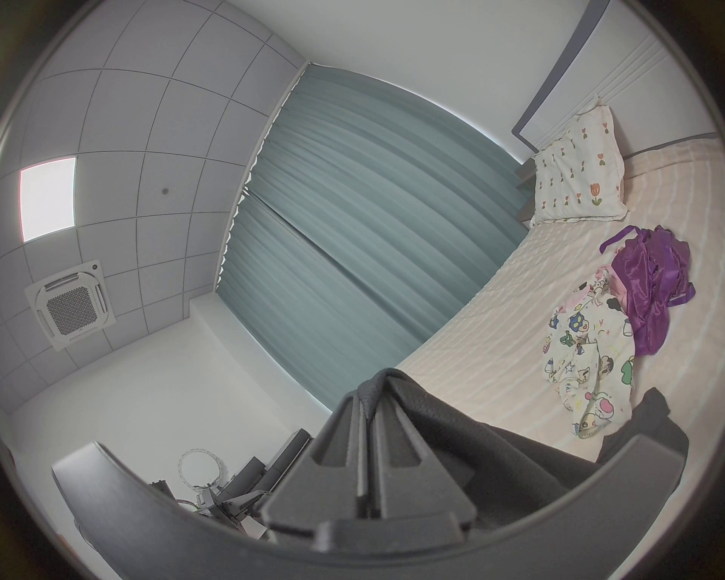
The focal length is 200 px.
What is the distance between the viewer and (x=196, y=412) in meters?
1.702

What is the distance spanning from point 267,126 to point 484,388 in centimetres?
276.0

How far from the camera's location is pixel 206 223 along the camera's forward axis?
73.97 inches

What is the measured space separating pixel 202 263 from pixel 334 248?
1.961 meters

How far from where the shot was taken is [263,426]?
2055mm

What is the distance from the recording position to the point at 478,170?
119.6 cm

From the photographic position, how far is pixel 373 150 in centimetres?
140.3

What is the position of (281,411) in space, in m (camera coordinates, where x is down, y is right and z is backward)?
(1.535, -1.016, -2.141)

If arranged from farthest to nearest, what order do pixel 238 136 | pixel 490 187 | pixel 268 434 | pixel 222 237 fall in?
pixel 222 237, pixel 268 434, pixel 238 136, pixel 490 187

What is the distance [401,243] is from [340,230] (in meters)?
0.566

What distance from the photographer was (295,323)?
222.6 centimetres

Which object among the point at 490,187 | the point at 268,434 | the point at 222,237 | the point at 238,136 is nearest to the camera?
the point at 490,187

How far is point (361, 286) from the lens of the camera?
1.772 m

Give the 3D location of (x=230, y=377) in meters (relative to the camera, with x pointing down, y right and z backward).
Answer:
(1.208, -1.823, -2.258)

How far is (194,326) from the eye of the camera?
2419 millimetres

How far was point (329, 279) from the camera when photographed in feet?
6.192

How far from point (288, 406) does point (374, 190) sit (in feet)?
8.618

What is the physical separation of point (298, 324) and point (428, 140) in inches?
87.51

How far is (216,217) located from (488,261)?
288.4 cm

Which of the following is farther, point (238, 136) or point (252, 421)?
point (252, 421)

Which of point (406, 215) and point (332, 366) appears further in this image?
point (332, 366)

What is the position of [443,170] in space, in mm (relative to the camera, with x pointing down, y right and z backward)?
(-908, 623, -1279)

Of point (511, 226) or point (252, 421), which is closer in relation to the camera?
point (511, 226)
